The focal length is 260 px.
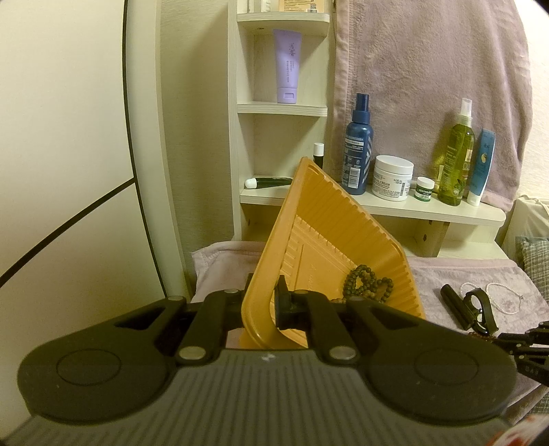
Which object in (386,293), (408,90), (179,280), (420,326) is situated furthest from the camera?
(179,280)

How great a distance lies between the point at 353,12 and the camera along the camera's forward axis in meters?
0.279

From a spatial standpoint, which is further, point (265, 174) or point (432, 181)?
point (265, 174)

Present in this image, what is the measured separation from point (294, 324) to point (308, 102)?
1.215 feet

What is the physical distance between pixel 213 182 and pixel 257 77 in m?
0.212

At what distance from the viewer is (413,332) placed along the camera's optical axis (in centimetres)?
6.0

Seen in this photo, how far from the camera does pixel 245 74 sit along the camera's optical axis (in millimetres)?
321

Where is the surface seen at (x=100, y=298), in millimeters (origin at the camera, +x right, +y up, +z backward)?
(-289, -140, -351)

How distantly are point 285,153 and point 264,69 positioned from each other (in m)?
0.149

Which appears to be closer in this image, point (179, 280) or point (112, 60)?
point (112, 60)

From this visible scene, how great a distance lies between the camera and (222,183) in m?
0.476

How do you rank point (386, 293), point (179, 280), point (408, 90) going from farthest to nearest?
point (179, 280) → point (408, 90) → point (386, 293)

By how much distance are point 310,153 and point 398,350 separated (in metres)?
0.393

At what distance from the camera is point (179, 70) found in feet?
1.235

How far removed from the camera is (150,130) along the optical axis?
401 millimetres

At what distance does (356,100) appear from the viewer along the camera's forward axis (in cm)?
32.3

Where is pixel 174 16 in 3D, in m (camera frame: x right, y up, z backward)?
(-0.168, 0.358, -0.324)

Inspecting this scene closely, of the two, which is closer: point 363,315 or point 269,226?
point 363,315

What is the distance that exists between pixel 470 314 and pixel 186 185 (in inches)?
20.97

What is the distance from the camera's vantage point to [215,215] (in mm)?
513

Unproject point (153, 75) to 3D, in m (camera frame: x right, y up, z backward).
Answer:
(-0.195, 0.241, -0.353)

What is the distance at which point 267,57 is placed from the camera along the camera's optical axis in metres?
0.342

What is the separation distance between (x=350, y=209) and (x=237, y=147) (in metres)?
0.177
